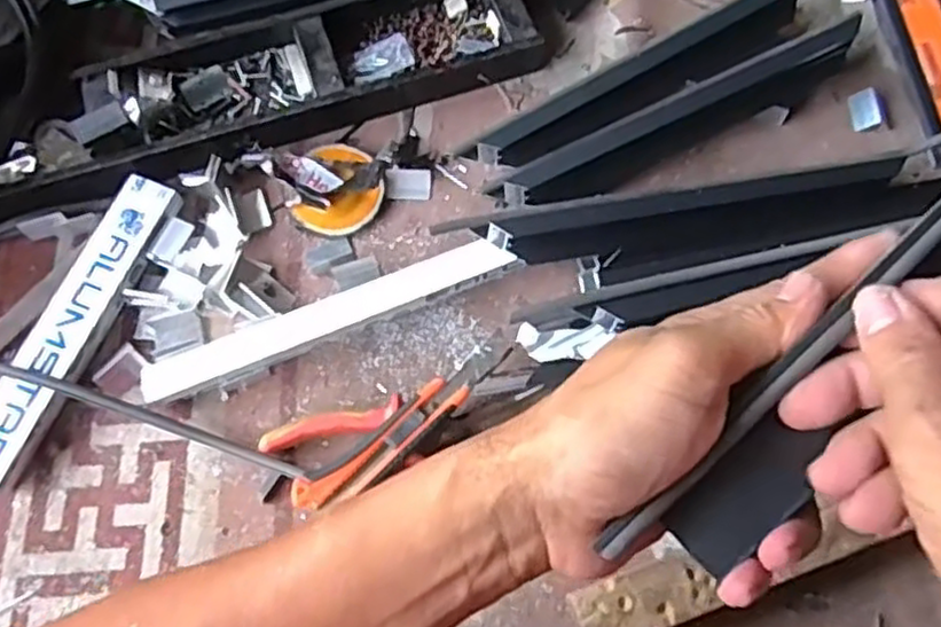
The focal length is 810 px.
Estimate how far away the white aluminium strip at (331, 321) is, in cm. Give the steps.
Opposite edges: (141, 393), (506, 249)
Real span ≈ 30.2 cm
Span in the image = √((506 − 141)² + (393 − 249)²) = 392 px
Distance = focal length × real span / span in the image = 810 × 30.2 / 392 = 62.4 cm
